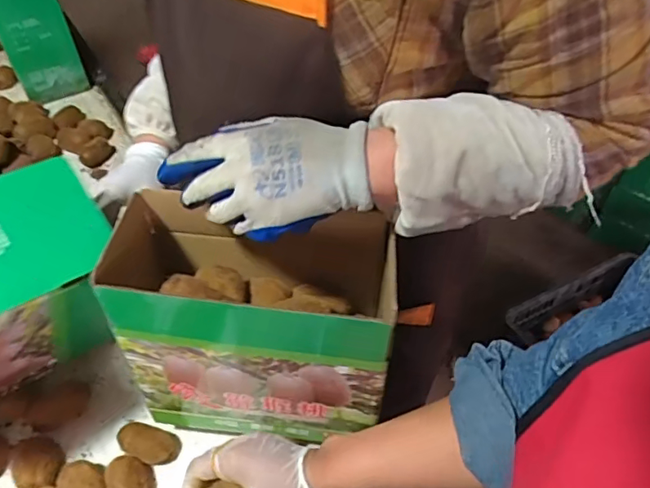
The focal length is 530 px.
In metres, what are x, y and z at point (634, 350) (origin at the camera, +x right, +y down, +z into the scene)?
(0.150, 0.052, 0.256)

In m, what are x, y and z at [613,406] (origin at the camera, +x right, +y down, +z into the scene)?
(0.142, 0.080, 0.259)

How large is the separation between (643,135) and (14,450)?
2.163 ft

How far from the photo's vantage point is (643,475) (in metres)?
0.24

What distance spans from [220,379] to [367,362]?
0.486ft

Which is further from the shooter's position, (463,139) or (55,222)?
(55,222)

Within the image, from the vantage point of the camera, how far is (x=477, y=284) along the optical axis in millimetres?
1225

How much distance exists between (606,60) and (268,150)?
0.778ft

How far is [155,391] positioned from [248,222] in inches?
9.16

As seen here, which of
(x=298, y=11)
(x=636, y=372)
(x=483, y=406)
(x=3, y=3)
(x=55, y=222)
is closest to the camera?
(x=636, y=372)

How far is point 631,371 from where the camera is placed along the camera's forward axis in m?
0.25

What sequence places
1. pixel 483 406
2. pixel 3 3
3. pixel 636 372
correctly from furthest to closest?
pixel 3 3
pixel 483 406
pixel 636 372

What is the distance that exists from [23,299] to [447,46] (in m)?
0.39

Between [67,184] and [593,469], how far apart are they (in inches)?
17.82

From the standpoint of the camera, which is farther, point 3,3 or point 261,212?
point 3,3

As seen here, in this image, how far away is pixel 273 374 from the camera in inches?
18.64

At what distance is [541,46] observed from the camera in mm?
355

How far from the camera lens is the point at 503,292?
125.9cm

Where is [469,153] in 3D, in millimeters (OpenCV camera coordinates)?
(105, -65, 382)

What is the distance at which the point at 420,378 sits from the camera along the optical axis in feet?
4.18

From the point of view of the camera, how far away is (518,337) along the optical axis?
4.426 feet

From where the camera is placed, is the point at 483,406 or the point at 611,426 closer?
the point at 611,426

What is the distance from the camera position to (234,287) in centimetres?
50.5
